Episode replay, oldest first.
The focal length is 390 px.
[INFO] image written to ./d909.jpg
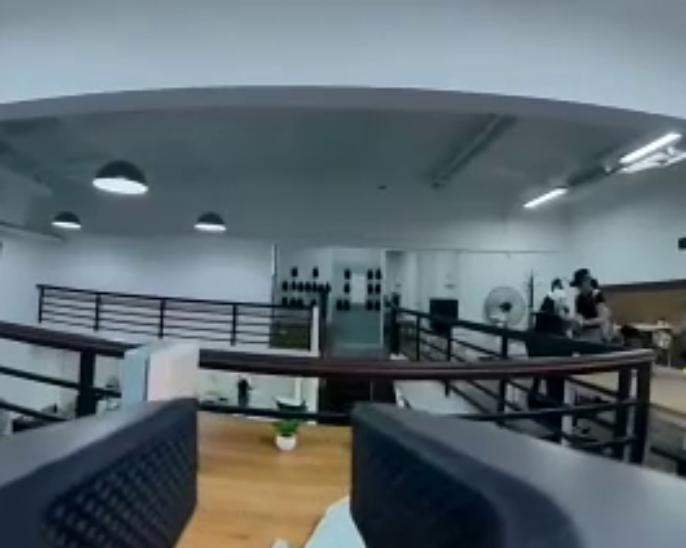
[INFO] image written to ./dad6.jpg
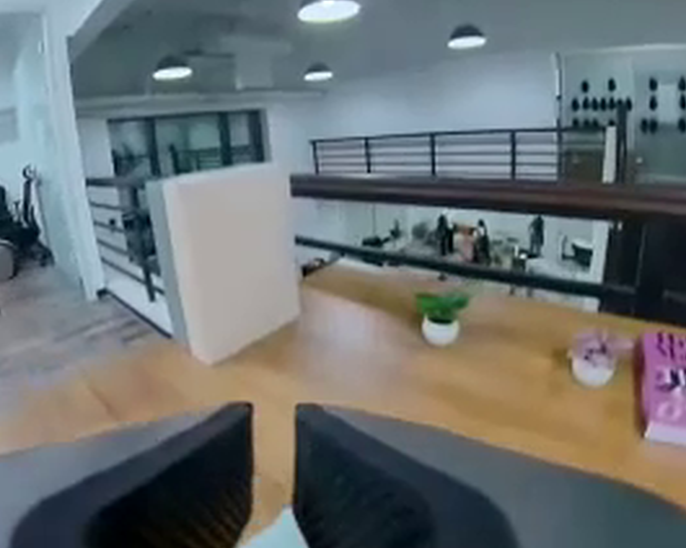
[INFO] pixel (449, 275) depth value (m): 1.0
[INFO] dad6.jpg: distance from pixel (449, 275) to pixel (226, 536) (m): 1.0
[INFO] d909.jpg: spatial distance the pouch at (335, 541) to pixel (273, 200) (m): 5.6
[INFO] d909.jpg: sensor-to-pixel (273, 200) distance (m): 5.9
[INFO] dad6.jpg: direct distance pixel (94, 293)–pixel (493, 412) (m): 3.1
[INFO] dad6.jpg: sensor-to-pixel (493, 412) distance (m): 0.5
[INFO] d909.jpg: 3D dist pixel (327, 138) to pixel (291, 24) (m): 3.2
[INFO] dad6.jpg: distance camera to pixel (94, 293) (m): 2.8
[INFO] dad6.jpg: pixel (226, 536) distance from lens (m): 0.1
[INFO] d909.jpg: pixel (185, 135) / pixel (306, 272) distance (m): 3.1
